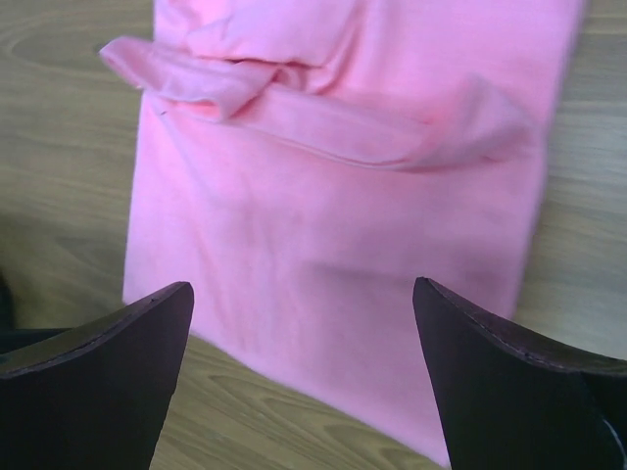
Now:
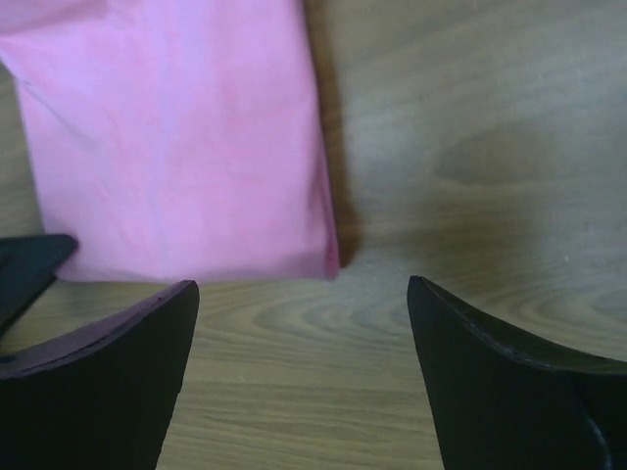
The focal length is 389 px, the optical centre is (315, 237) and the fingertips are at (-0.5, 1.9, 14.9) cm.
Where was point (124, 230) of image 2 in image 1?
[222, 302]
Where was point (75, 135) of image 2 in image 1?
[198, 182]
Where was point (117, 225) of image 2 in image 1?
[216, 290]
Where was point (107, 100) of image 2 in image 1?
[252, 168]
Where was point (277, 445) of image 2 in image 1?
out of view
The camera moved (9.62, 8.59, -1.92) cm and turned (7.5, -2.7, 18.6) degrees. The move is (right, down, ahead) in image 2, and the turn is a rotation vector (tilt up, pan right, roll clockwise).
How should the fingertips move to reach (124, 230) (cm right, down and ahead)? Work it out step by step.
Match in image 1: (222, 302)
Lens distortion: small
Corrected for the turn = (222, 302) rotated by (-7.5, 2.7, -18.6) degrees = (272, 379)
Disparity in y = 379 - 230 = 149 px
Pixels from centre = 379 - 237 = 142 px
Depth = (focal length * move down - pixels from centre * move ahead) / disparity = (389 * 8.59 - 142 * (-1.92)) / 149 = (3341.51 - (-272.64)) / 149 = 3614.15 / 149 = 24.3 cm
Right of the camera = (x - centre x) * depth / focal length = (124 - 315) * 24.3 / 389 = -11.9 cm
Down from the camera = (y - centre y) * depth / focal length = (230 - 237) * 24.3 / 389 = -0.4 cm
Offset = (right, down, depth) - fingertips = (-11.9, -0.4, 24.3) - (-0.5, 1.9, 14.9) = (-11.4, -2.3, 9.4) cm
Would closing now pinch that exact spot? no
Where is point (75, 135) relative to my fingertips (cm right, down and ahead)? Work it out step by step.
Match in image 1: (198, 182)
Lens distortion: small
Corrected for the turn = (198, 182) rotated by (-7.5, 2.7, -18.6) degrees = (215, 269)
Disparity in x = 215 - 75 = 140 px
Pixels from centre = 215 - 315 = -100 px
Depth = (focal length * move right - pixels from centre * move ahead) / disparity = (389 * 9.62 - (-100) * (-1.92)) / 140 = (3742.18 - 192) / 140 = 3550.18 / 140 = 25.4 cm
Right of the camera: about -15.9 cm
Down from the camera: about -6.8 cm
Offset = (right, down, depth) - fingertips = (-15.9, -6.8, 25.4) - (-0.5, 1.9, 14.9) = (-15.4, -8.7, 10.5) cm
Would closing now pinch that exact spot? no
